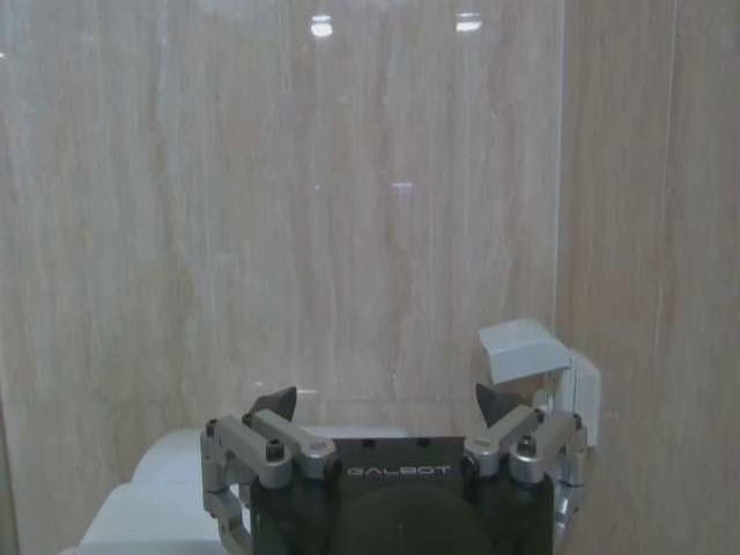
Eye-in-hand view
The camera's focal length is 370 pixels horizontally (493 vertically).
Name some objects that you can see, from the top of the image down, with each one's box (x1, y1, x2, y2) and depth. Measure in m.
white toilet paper holder: [479, 319, 601, 447], 0.533 m
white toilet: [76, 427, 408, 555], 0.454 m

